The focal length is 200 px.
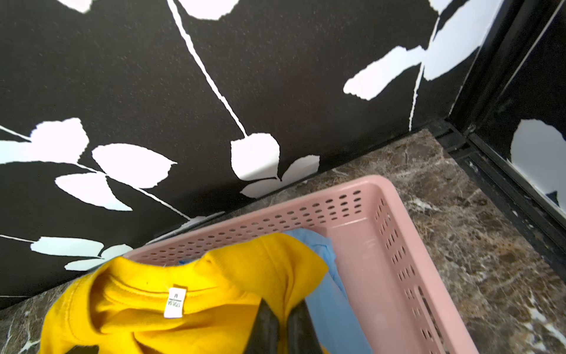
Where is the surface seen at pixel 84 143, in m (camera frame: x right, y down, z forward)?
(-0.197, -0.036, 0.199)

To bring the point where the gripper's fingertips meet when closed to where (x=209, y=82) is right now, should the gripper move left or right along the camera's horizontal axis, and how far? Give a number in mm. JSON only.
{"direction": "left", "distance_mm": 66}

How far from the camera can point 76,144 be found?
198mm

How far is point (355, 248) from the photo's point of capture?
0.24 m

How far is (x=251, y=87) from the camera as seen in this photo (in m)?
0.20

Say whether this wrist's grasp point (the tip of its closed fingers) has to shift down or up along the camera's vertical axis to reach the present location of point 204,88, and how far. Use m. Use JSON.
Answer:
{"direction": "up", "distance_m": 0.132}

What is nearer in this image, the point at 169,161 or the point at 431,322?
the point at 431,322

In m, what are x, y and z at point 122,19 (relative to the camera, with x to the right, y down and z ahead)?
(-0.107, -0.103, 0.134)

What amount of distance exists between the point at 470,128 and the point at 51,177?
0.55 metres

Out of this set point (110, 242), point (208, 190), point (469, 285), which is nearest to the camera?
point (469, 285)

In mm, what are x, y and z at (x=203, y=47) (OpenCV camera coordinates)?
(-61, -100, 158)

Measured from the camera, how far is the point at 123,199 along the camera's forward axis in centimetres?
27.8

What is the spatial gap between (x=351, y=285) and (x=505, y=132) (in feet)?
0.92

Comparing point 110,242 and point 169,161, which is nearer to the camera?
point 169,161

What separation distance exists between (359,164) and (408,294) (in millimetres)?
164

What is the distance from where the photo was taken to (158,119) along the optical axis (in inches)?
7.75

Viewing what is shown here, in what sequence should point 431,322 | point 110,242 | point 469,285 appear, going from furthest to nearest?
point 110,242
point 469,285
point 431,322

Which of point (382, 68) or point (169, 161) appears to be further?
point (169, 161)

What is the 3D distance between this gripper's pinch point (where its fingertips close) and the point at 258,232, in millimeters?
158

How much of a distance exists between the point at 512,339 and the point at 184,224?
0.43 meters

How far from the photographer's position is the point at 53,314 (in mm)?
143

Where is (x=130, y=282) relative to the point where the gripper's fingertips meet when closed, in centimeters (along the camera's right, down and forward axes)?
(-11.3, 2.0, 5.4)

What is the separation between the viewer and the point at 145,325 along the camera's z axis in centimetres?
13.4

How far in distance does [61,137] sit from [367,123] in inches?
13.49

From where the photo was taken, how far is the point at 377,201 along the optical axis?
0.20m

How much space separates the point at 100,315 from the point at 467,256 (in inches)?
13.19

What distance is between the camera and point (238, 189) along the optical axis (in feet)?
1.05
